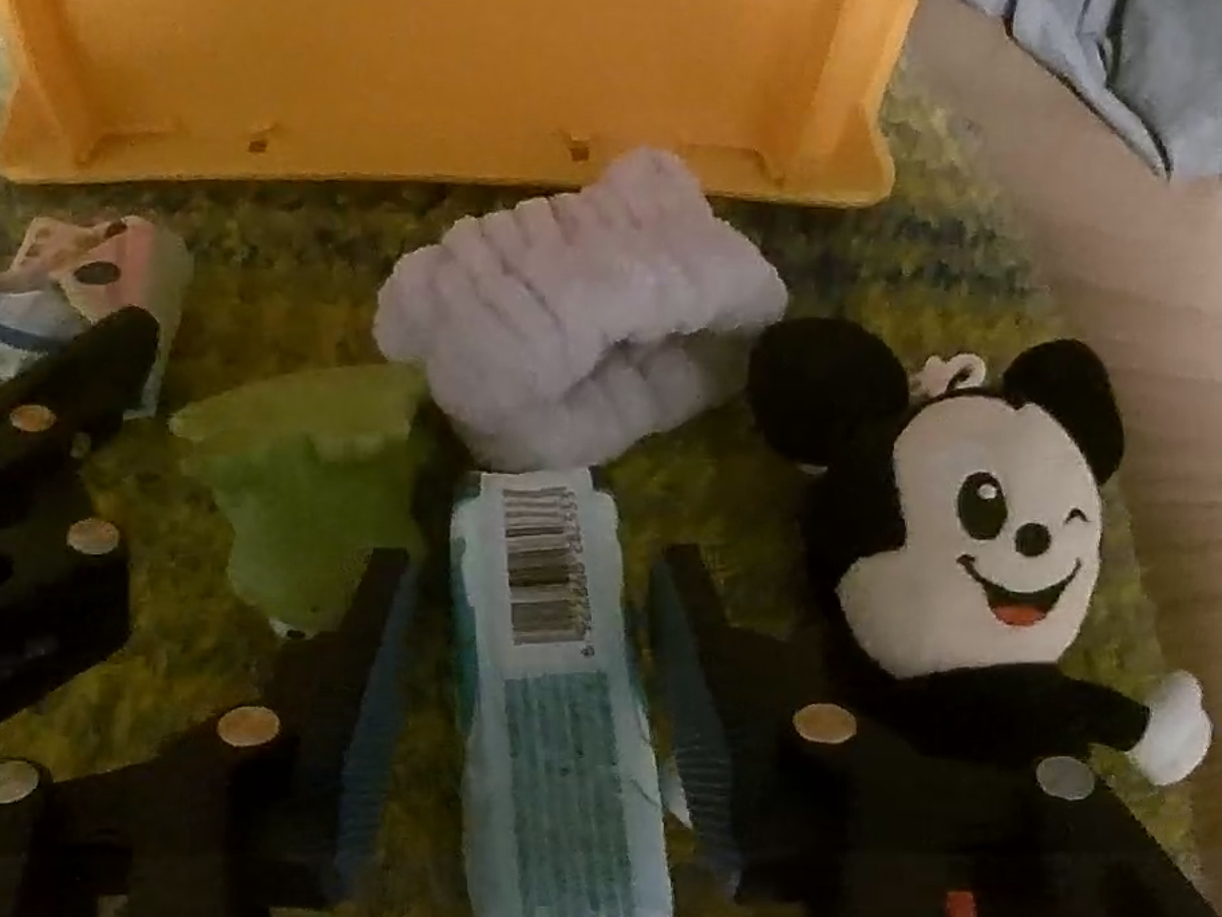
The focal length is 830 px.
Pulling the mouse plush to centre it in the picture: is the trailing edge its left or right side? right
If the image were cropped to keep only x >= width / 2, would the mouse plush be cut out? no
